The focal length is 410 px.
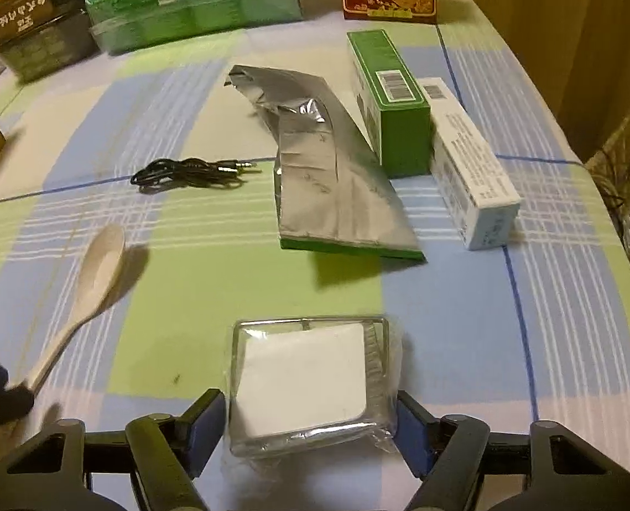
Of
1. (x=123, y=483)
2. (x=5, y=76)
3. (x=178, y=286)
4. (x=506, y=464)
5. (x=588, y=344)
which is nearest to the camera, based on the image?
(x=506, y=464)

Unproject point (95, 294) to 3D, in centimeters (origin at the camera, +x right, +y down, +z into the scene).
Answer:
(-14.0, 2.2, 23.8)

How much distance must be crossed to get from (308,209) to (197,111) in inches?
7.85

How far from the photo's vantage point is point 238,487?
164 mm

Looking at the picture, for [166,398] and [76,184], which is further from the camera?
[76,184]

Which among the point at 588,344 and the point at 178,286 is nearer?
the point at 588,344

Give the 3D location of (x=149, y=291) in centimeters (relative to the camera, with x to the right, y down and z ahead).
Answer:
(-10.0, 2.0, 23.6)

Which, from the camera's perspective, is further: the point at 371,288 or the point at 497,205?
the point at 371,288

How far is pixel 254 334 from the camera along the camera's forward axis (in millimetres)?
144

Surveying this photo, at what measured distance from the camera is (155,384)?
0.199 m

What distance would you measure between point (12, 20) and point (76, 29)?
10.2 cm

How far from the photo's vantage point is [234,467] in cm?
17.0

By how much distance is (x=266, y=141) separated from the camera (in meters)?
0.304

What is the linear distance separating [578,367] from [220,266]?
0.209 meters

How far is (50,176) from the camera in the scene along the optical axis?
327 mm

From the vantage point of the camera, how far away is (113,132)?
1.139 ft

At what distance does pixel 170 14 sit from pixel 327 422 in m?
0.490

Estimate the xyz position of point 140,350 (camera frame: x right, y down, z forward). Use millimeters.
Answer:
(-97, 51, 212)

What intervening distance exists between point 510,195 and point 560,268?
0.059 metres

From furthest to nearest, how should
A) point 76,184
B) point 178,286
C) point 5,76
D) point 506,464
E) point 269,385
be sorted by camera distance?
point 5,76 → point 76,184 → point 178,286 → point 269,385 → point 506,464

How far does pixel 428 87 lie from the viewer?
26.2cm

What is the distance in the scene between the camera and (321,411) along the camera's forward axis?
12.1cm

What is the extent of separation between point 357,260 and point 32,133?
1.337 feet
